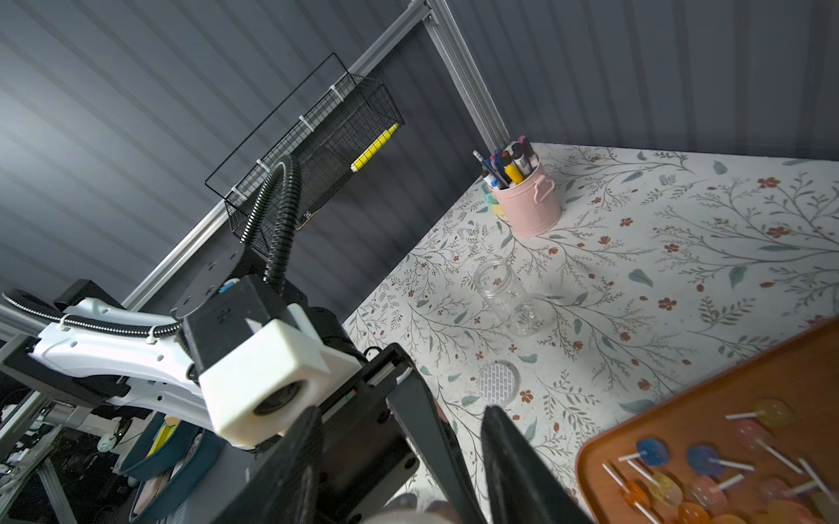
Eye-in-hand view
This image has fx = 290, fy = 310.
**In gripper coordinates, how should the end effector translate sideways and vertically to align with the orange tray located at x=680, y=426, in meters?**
Shift 0.266 m to the right and 0.179 m down.

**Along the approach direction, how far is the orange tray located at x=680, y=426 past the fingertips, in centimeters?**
Close to 12.7 cm.

